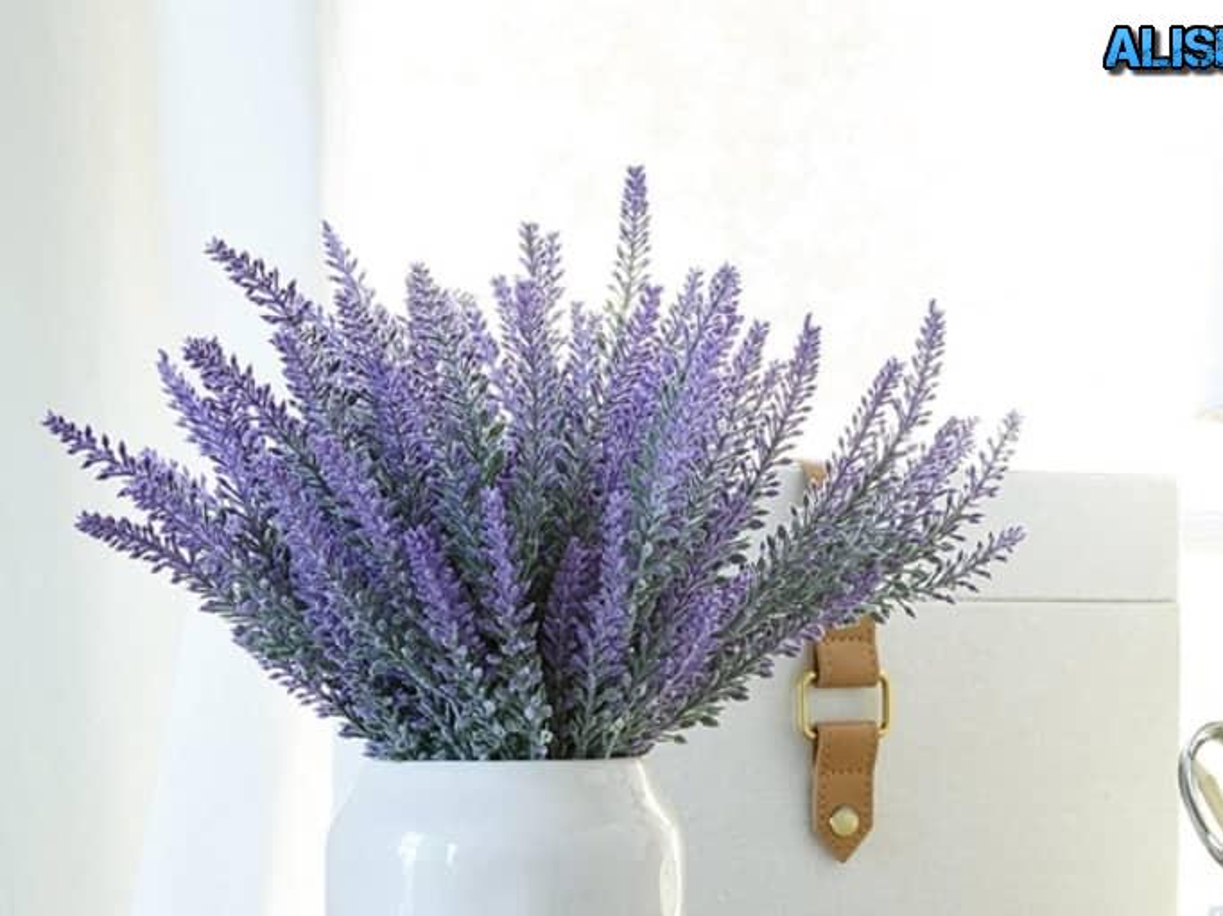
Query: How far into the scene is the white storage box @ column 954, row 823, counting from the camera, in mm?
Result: About 1299 mm.
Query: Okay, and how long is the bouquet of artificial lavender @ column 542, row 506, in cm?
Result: About 29.8 cm.
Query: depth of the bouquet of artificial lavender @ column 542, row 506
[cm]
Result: About 103.5 cm.
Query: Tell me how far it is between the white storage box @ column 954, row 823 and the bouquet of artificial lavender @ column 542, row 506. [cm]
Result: About 32.5 cm.
